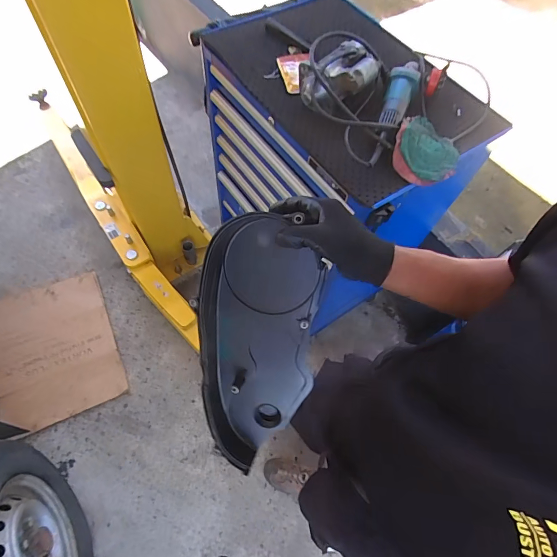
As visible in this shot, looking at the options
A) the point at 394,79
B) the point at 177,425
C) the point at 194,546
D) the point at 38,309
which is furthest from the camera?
the point at 38,309

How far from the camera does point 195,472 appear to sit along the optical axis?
1263mm

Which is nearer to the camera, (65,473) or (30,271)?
(65,473)

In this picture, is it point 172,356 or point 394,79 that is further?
point 172,356

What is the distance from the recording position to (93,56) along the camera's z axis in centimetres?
97.6

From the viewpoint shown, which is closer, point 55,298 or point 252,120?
point 252,120

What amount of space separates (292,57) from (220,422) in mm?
860

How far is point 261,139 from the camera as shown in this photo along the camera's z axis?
938 millimetres

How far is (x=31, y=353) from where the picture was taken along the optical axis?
1408mm

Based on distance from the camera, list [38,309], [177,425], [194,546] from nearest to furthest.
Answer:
[194,546], [177,425], [38,309]

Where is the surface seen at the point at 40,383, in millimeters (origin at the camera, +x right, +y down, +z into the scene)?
(-954, 421, 1354)

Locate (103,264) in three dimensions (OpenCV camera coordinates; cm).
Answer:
(-83.9, -6.1, 165.3)

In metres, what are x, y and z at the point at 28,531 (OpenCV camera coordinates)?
(-0.684, 0.693, 0.901)

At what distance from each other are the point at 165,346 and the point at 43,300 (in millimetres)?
573

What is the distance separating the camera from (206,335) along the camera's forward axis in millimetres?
553

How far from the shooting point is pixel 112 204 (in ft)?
4.860

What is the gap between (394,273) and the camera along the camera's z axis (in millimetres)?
442

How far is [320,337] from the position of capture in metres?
1.568

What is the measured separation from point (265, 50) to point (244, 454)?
2.978 feet

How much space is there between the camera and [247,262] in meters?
0.554

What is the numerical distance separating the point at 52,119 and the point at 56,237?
25.22 inches

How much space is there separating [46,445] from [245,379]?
1.141 m

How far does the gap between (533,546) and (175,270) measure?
5.192 ft
